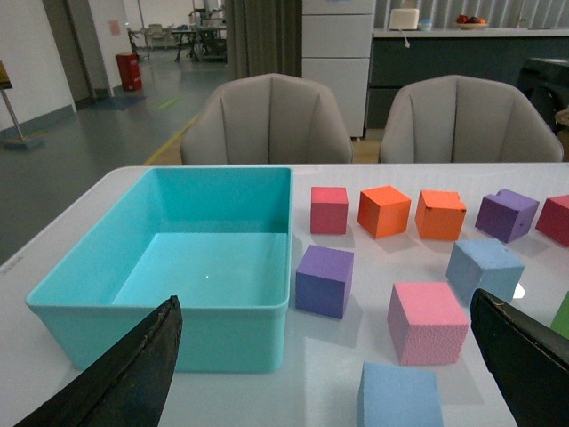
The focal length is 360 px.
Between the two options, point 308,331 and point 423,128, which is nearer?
point 308,331

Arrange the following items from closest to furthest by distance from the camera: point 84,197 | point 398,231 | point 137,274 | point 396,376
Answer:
point 396,376, point 137,274, point 398,231, point 84,197

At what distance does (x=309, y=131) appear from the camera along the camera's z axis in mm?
1006

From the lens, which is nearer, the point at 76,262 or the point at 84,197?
the point at 76,262

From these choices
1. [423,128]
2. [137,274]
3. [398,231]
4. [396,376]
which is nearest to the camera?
[396,376]

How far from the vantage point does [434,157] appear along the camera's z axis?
1020 mm

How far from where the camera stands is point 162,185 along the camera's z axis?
1.931 feet

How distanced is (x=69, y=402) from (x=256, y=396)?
30.8cm

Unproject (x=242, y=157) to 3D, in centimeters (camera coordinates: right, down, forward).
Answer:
(-12.6, -18.5, 106.7)

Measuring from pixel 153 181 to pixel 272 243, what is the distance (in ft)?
0.718

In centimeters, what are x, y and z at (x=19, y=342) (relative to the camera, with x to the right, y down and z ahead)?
(-30.1, 14.0, 40.0)

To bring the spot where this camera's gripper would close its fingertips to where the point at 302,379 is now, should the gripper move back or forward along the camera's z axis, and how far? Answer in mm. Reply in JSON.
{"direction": "forward", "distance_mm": 252}

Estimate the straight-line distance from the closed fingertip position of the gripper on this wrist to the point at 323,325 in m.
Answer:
0.333

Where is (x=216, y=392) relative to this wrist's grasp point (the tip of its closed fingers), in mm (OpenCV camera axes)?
(-74, 147, 240)

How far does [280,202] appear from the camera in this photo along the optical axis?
59.5cm

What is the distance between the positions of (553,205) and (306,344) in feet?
1.484

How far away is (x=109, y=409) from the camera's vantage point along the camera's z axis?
0.066m

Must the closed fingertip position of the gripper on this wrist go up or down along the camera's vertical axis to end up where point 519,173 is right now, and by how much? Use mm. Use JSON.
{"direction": "up", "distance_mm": 124}

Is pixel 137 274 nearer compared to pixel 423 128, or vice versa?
pixel 137 274

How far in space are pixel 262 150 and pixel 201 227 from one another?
520mm

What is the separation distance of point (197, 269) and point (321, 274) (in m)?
0.200

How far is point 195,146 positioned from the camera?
3.236 feet

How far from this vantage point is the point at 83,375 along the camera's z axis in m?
0.070

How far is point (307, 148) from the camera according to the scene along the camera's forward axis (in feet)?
3.362

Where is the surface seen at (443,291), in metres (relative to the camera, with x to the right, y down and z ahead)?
(0.166, 0.076, 0.370)

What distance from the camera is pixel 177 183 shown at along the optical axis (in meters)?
0.586

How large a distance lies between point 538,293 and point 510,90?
769mm
